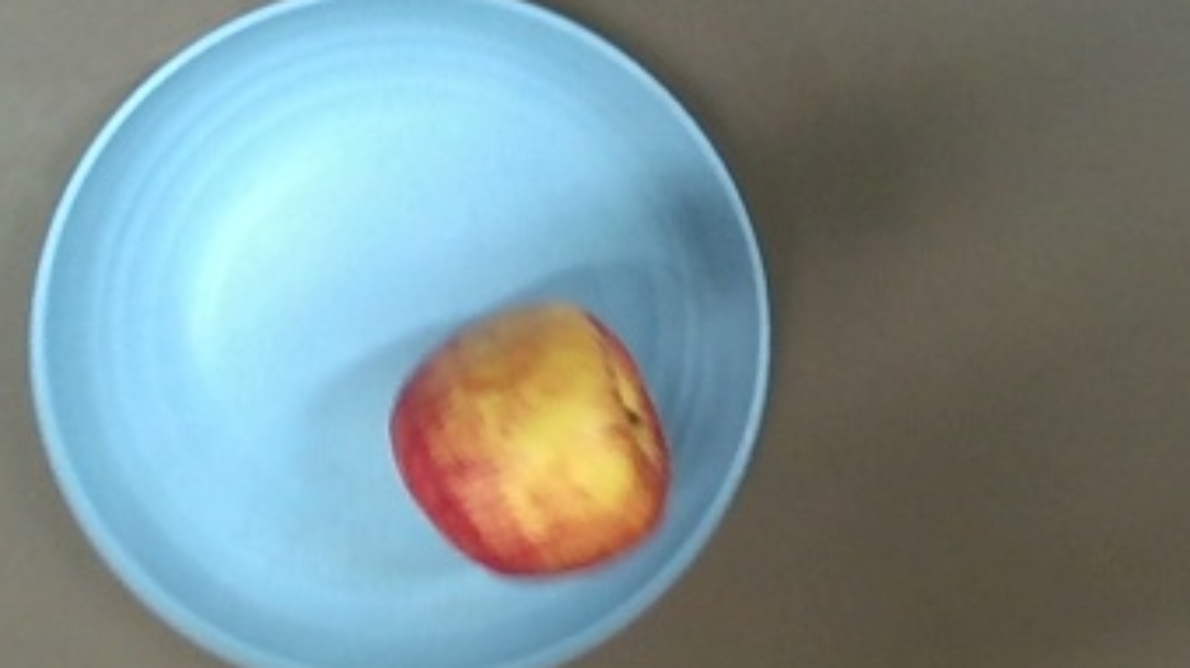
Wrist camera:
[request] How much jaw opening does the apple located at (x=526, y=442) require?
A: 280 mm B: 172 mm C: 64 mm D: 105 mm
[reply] C
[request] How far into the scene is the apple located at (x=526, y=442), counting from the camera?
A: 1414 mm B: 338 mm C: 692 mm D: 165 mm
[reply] B
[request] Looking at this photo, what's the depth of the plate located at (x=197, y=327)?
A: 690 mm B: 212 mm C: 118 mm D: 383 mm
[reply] D
